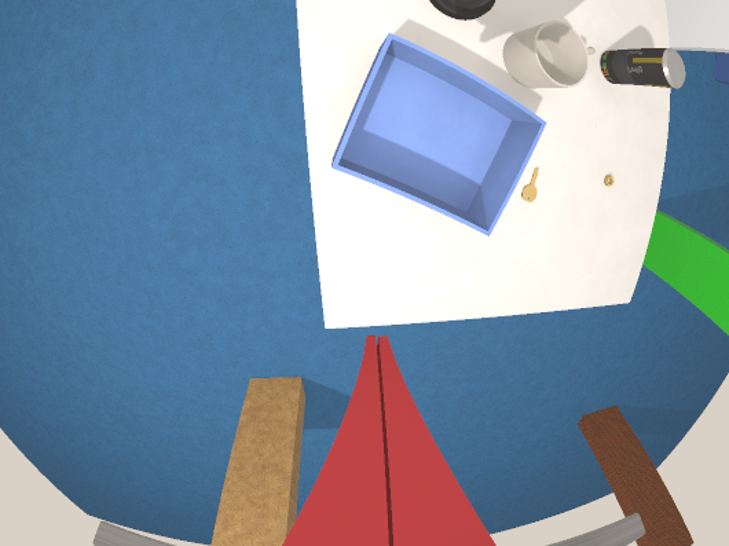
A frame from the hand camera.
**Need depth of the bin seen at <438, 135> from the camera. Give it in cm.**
Roughly 39.5 centimetres.

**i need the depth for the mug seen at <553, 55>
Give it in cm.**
Roughly 34.1 centimetres.

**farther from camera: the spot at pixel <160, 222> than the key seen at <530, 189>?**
Yes.

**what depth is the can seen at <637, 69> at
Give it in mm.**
Roughly 280 millimetres.

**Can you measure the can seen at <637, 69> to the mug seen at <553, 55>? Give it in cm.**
Roughly 12.0 centimetres.

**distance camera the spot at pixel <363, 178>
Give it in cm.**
Roughly 34.1 centimetres.

